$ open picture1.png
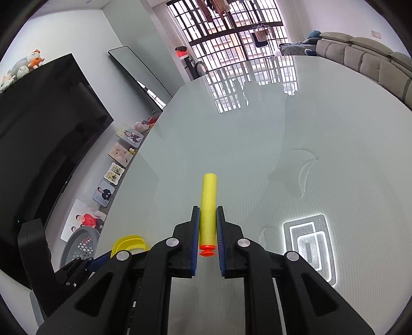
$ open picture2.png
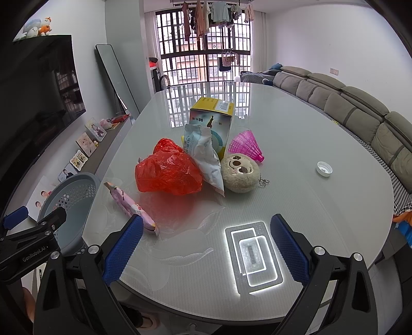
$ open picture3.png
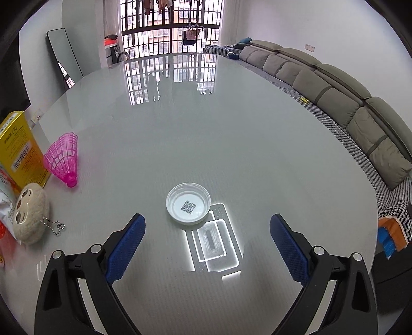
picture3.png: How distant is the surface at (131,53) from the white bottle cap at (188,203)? about 408.9 cm
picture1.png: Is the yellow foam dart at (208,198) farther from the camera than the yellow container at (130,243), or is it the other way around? the yellow container
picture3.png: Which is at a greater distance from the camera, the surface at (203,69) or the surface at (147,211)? the surface at (203,69)
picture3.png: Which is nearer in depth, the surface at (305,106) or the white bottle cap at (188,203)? the white bottle cap at (188,203)
